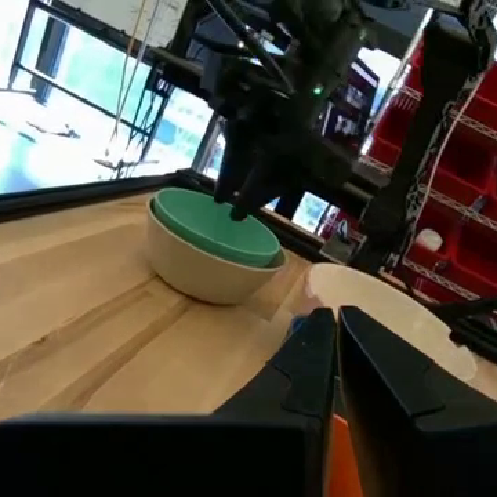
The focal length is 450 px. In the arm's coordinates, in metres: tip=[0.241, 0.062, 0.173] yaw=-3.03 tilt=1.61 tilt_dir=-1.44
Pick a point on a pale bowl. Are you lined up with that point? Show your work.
Pale bowl: at (200, 271)
Spot straight below the gripper: below the picture
Gap right in the picture ~ -0.044 m
Gap up in the picture ~ 0.330 m
Picture right, in the arm's axes = (cos(yaw), sin(yaw)) = (cos(-3.03), sin(-3.03)) = (-0.994, -0.111)
Picture up, in the arm's axes = (-sin(yaw), cos(yaw)) = (0.111, -0.994)
Move = gap right * picture right + gap up * picture up = -0.044 * (-0.994, -0.111) + 0.330 * (0.111, -0.994) = (0.080, -0.323) m
Target = tip + move = (0.241, 0.062) + (0.080, -0.323) = (0.321, -0.261) m
Distance to move = sqrt(0.080**2 + (-0.323)**2) = 0.333 m
Lined up (within 0.02 m)? 0.333 >= 0.02, so no
